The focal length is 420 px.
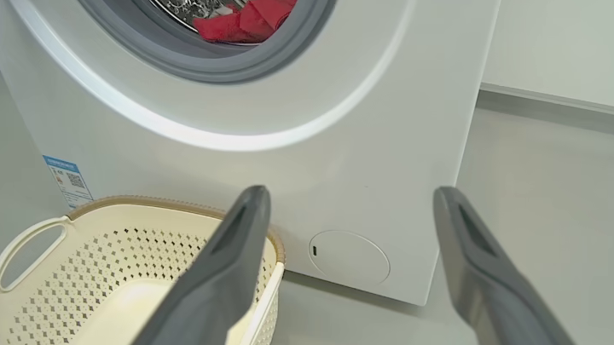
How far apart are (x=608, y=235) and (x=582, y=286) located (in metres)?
0.14

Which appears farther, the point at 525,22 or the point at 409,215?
the point at 525,22

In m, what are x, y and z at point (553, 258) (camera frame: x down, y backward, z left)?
(0.134, -0.613, -0.383)

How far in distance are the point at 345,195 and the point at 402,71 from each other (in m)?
0.15

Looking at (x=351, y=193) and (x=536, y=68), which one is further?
(x=536, y=68)

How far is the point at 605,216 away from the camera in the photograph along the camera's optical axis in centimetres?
68.1

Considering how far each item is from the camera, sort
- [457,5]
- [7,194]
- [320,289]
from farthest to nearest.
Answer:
1. [7,194]
2. [320,289]
3. [457,5]

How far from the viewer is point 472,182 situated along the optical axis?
0.76 meters

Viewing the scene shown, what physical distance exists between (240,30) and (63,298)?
377 mm

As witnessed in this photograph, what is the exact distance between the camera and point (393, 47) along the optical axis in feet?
1.15

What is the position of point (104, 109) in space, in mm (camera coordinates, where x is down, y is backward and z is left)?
(-74, -504, 237)

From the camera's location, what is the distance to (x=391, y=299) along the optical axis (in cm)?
56.2

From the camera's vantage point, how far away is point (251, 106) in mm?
451

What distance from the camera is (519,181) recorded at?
76.7 centimetres

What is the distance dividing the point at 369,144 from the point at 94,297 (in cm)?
40.5

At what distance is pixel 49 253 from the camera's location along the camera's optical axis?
47.6 cm

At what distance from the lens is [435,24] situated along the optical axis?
325 mm

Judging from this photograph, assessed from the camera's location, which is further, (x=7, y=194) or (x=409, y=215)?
(x=7, y=194)

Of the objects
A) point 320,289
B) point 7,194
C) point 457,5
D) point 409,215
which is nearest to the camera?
point 457,5

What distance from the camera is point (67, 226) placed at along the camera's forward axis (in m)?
0.50

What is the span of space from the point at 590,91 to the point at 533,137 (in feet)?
0.47

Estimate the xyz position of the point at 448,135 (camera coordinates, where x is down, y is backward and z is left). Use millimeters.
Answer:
(-35, -374, -129)

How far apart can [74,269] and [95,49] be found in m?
0.26
